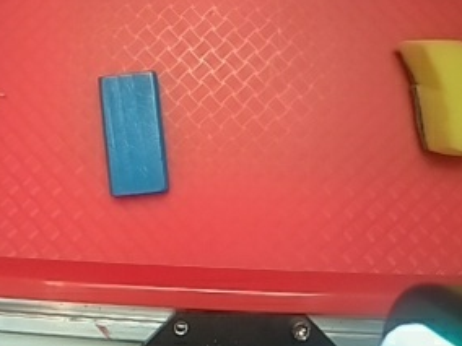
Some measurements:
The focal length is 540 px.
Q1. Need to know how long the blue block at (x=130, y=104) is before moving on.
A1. About 0.060 m.

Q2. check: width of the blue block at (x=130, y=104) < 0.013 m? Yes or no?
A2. No.

